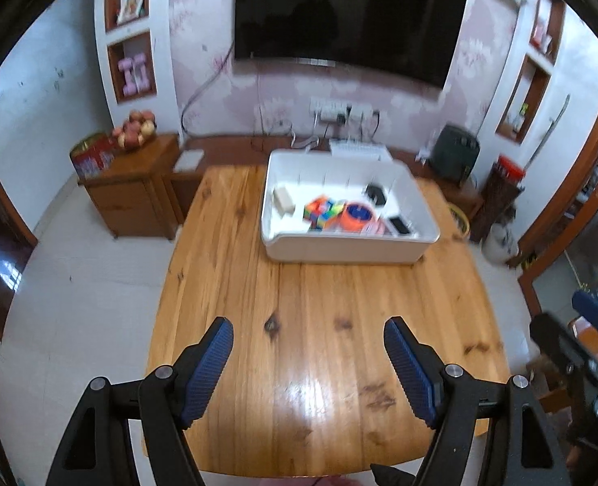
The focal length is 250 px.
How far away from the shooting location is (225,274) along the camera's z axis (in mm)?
417

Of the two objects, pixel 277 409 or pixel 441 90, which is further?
pixel 441 90

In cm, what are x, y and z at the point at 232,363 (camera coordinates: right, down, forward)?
(-9.7, 17.2, 32.2)

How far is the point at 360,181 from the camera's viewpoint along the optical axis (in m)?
0.58

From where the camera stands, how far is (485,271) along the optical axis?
4.178ft

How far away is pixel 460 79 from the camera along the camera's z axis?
95.1cm

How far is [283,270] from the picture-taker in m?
0.43

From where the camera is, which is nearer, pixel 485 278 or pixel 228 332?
pixel 228 332

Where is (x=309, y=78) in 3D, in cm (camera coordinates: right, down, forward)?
(4.5, -83.5, 106.8)

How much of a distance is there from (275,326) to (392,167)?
43.5 cm

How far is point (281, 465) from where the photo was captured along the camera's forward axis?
9.08 inches

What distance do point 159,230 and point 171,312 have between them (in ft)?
3.38

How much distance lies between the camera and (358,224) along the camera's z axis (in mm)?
464

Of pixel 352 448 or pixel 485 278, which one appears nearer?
pixel 352 448

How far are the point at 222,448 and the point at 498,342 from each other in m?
0.52

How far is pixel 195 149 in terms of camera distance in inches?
47.68

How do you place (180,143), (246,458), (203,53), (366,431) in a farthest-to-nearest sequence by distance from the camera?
1. (180,143)
2. (203,53)
3. (366,431)
4. (246,458)

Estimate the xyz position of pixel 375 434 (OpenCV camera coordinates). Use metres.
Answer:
(0.105, 0.266, 0.261)

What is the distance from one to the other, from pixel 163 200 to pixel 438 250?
1176 millimetres

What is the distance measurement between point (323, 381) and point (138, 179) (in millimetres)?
1085

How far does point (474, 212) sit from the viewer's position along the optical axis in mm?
1214

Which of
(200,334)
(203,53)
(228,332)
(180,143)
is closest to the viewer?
(228,332)

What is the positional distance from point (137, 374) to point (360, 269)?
1025 millimetres
